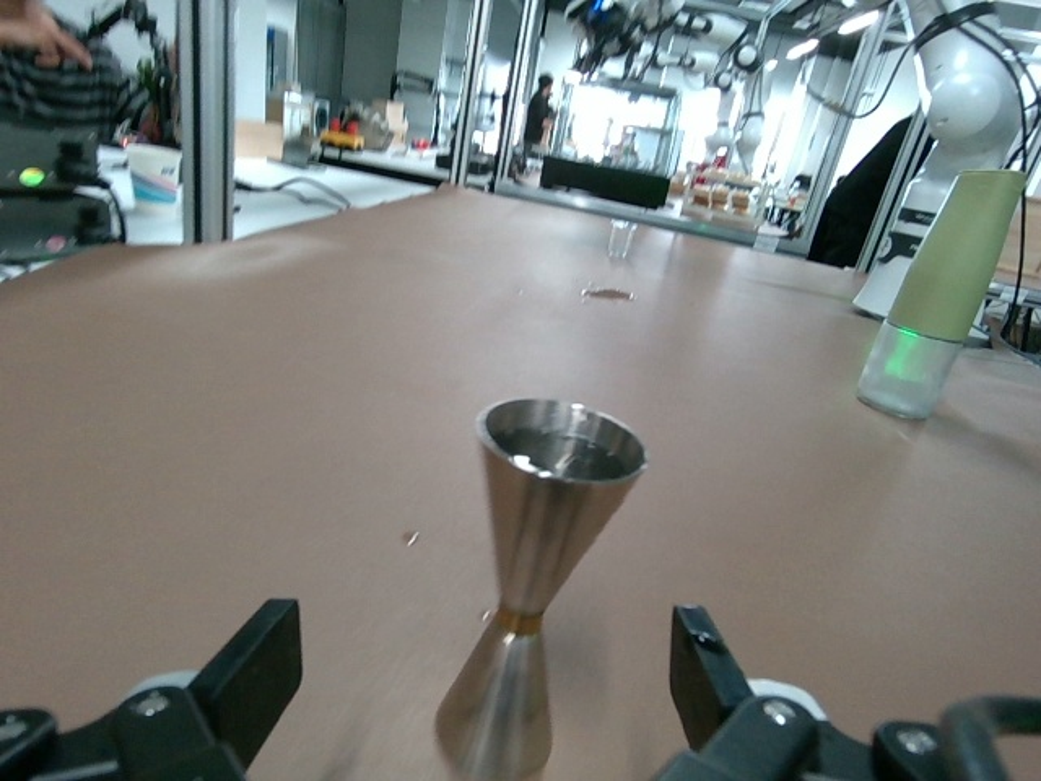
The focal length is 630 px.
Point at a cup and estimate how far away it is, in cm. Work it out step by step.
Pixel: (153, 163)
Edges: (150, 210), (155, 145)
Size in the image = sqrt((155 - 150)^2 + (210 - 145)^2) = 65 px
Physical size ≈ 8.9 cm
Depth = focal length * physical size / size in the image = 630 * 8.9 / 65 = 86.3 cm
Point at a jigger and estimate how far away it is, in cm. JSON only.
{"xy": [540, 519], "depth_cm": 16.3}
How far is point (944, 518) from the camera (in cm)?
43.6
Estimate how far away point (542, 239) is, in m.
1.244
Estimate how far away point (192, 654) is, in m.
0.225
